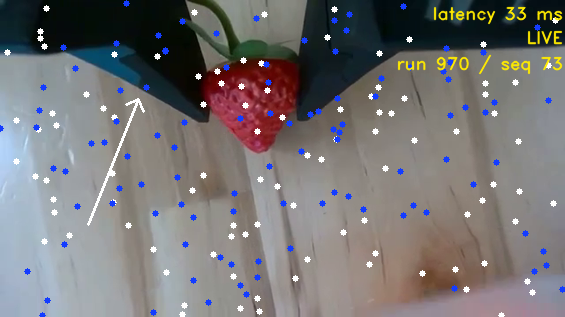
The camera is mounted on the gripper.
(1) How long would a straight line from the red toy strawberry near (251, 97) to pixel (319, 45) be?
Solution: The distance of the red toy strawberry near (251, 97) from pixel (319, 45) is about 3.0 centimeters.
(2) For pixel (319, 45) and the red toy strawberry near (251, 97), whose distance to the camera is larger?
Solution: Looking at pixel (319, 45) and the red toy strawberry near (251, 97), the one further back is the red toy strawberry near (251, 97).
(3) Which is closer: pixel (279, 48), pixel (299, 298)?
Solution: Of pixel (279, 48) and pixel (299, 298), the one in front from the camera's view is pixel (279, 48).
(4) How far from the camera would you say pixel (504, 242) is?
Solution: In camera coordinates, pixel (504, 242) has a depth of 11.0 centimeters.
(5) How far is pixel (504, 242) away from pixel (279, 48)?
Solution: The straight-line distance between pixel (504, 242) and pixel (279, 48) is 11.2 centimeters.
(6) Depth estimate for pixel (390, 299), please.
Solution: From the viewpoint of this photo, pixel (390, 299) is 11.3 centimeters away.
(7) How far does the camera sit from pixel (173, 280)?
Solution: Relative to the camera, pixel (173, 280) sits at a depth of 11.8 centimeters.
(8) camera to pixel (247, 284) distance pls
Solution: The distance from the camera to pixel (247, 284) is 11.7 centimeters.
